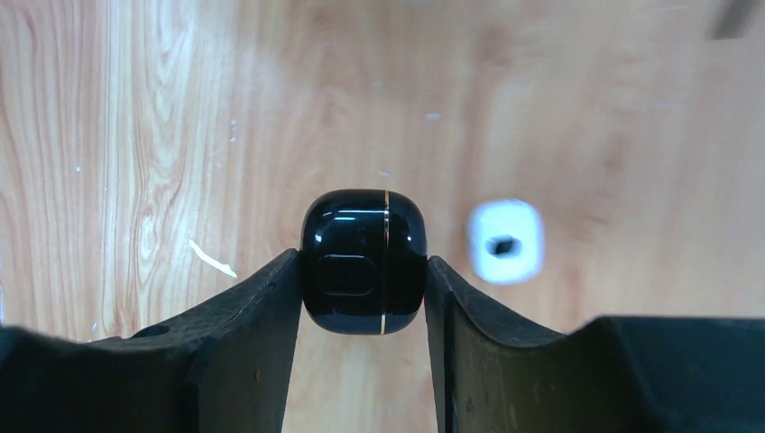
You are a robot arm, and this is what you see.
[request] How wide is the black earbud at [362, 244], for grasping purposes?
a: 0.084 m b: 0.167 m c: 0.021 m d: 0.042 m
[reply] d: 0.042 m
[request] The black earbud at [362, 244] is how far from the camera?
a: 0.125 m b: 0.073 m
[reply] a: 0.125 m
